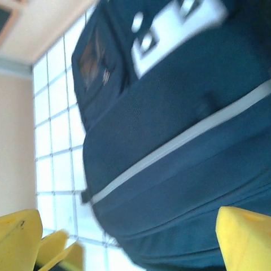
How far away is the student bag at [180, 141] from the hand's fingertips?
12.7 centimeters
